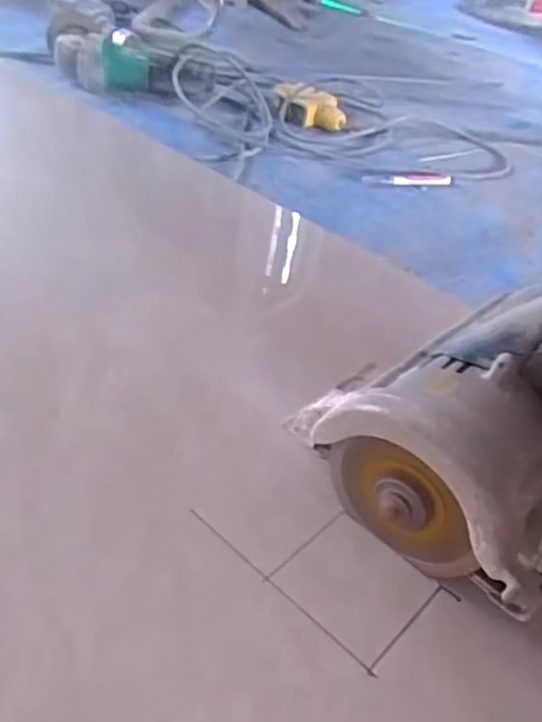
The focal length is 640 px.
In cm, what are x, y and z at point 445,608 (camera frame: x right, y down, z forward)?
(9.5, 13.7, 34.9)

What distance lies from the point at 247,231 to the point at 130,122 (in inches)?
17.48

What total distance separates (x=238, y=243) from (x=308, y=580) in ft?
1.184

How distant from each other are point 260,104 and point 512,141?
0.409 meters

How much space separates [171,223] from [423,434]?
0.405 m

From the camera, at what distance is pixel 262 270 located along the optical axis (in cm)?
58.4

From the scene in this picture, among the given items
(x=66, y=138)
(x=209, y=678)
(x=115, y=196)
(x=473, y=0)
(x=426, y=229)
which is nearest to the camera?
(x=209, y=678)

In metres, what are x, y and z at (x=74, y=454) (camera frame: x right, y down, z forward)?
(-0.126, 0.060, 0.391)

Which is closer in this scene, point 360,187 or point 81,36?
point 360,187

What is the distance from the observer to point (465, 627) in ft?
1.115

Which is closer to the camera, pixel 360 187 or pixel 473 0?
pixel 360 187

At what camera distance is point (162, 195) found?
2.196 feet

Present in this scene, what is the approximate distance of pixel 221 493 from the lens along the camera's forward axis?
0.387 m

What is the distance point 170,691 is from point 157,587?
0.058 m

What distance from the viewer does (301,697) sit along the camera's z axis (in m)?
0.300

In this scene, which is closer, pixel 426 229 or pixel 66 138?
pixel 66 138

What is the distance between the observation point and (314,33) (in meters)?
1.411

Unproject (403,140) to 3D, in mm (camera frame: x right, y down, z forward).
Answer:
(198, -332, 1024)

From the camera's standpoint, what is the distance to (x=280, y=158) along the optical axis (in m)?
0.923

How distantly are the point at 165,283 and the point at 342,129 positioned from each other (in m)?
0.589

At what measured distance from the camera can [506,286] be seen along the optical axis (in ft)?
2.453

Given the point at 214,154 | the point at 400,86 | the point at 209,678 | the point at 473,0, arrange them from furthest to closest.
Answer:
1. the point at 473,0
2. the point at 400,86
3. the point at 214,154
4. the point at 209,678

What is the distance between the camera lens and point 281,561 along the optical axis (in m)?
0.358
